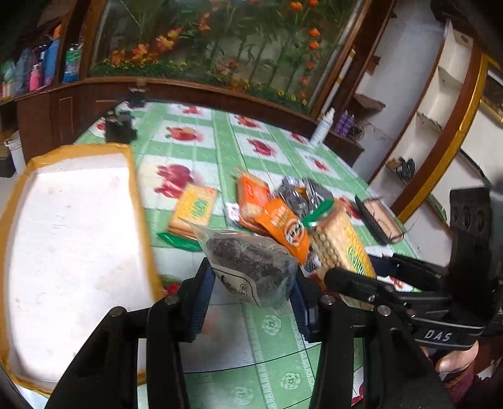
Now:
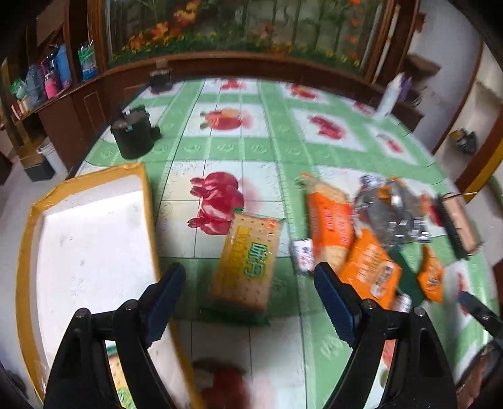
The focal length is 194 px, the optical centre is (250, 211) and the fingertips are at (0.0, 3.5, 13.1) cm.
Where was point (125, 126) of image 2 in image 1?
[116, 121]
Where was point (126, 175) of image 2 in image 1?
[115, 152]
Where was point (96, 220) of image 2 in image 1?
[84, 181]
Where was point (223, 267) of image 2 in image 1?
[177, 210]
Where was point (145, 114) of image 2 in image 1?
[130, 117]
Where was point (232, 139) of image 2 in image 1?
[188, 147]
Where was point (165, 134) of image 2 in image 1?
[139, 137]
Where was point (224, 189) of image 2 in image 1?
[180, 174]
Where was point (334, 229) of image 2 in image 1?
[254, 196]
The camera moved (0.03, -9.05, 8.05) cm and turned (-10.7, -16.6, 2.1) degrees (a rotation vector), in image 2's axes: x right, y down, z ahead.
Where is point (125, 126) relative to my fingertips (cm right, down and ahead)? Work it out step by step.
In image 1: (116, 121)
Lens distortion: too large to triangulate
Estimated depth ≈ 20.2 cm
Right of the camera ≈ -16.7 cm
Down from the camera ≈ -11.5 cm
From the fingertips = (right, down, depth) - fingertips = (-16.7, -11.5, 20.2) - (0.0, 3.5, 13.1) = (-16.7, -15.0, 7.1) cm
Between the fingers? no
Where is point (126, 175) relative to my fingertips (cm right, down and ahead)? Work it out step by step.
In image 1: (115, 152)
Lens distortion: too large to triangulate
Estimated depth ≈ 17.8 cm
Right of the camera ≈ -13.5 cm
Down from the camera ≈ -4.0 cm
From the fingertips = (right, down, depth) - fingertips = (-13.5, -4.0, 17.8) - (0.0, 3.5, 13.1) = (-13.5, -7.5, 4.7) cm
Between the fingers? no
